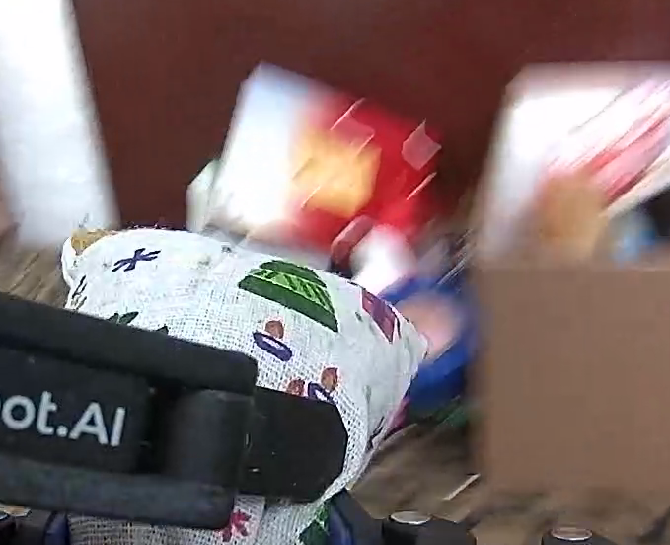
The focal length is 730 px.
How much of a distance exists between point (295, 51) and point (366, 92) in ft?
0.200

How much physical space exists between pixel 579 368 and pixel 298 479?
19.5 cm

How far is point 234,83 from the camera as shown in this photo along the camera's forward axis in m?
0.559

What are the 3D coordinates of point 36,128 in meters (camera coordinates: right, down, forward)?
(-0.279, -0.139, 0.649)

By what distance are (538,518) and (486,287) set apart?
0.345 feet

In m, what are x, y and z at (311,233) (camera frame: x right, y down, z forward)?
(-0.015, -0.025, 0.475)

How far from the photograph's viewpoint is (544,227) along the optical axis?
0.374 m

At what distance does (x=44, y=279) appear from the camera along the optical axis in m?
0.569

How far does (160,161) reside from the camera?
607 millimetres

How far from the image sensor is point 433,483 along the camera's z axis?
1.054ft

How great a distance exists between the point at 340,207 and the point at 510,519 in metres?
0.247

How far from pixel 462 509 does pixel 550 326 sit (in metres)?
0.091

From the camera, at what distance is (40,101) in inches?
24.97

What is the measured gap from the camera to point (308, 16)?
0.521 metres

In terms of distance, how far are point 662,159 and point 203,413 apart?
37.4 cm

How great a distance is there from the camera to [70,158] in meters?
0.654

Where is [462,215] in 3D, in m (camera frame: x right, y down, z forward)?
(0.095, -0.042, 0.542)

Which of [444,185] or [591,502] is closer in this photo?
[591,502]

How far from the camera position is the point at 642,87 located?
396 millimetres
